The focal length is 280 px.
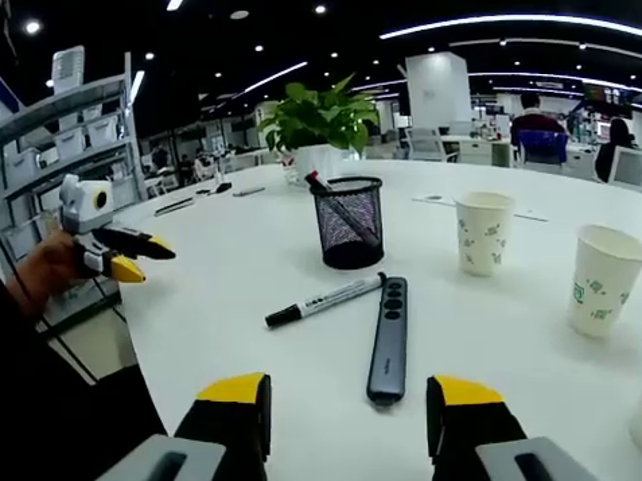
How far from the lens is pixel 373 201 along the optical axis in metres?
0.323

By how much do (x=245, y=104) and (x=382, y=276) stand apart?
6.347 meters

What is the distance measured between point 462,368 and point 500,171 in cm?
89.1

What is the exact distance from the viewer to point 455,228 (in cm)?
41.6

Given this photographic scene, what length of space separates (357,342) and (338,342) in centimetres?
1.6

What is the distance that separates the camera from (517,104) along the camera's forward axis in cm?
462.0

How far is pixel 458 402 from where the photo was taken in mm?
75

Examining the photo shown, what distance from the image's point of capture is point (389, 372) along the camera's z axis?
0.559 feet

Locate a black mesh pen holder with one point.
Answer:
(350,221)

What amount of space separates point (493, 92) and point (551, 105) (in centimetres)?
146.0

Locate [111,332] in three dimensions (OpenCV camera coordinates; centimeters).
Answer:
(-157.3, 64.8, 159.5)

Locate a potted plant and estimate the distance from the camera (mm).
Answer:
[315,131], 755 mm

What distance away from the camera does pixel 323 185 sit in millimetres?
350

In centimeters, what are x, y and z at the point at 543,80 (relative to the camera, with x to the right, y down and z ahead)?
(485.9, -371.1, 411.7)

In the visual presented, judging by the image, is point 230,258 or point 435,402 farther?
point 230,258

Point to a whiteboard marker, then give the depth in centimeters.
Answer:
[325,301], 27.0 centimeters

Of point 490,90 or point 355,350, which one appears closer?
point 355,350

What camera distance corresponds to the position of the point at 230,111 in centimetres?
555.5

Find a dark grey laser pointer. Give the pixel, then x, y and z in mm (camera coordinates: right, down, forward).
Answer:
[388, 340], at (50, 75, 199)

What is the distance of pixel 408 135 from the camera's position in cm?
322.1

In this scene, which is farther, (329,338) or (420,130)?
(420,130)
